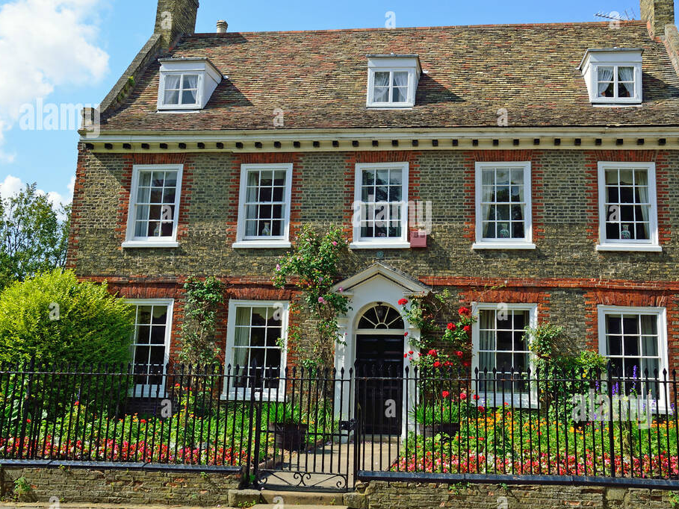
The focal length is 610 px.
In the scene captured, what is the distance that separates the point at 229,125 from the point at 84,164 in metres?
3.99

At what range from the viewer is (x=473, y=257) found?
1393 cm

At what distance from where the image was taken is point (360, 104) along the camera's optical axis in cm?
1580

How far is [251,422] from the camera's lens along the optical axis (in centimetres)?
865

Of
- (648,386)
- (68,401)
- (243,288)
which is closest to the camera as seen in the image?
(648,386)

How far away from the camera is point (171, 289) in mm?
15114

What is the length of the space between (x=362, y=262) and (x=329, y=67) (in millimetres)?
6469

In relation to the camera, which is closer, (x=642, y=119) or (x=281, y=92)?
(x=642, y=119)

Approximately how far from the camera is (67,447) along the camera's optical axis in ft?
30.4

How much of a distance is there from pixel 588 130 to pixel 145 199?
36.2ft

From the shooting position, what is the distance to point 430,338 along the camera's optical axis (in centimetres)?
1360

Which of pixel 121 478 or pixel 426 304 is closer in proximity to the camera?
pixel 121 478

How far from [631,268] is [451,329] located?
4.34 metres

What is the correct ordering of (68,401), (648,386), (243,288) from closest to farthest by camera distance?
(648,386)
(68,401)
(243,288)

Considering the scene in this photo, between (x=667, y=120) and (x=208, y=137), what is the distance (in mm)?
10969

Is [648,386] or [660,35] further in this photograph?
[660,35]

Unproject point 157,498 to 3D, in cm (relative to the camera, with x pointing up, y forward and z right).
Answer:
(-341, 875, -252)

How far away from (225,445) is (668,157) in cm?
1157

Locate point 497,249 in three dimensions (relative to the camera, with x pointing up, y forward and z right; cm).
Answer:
(11, 1383, 365)

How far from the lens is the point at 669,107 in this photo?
1400 centimetres

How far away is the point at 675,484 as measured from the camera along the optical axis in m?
7.51

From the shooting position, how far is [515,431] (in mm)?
11054

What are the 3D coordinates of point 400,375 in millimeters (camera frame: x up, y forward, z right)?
(-2790, 14016, 1408)
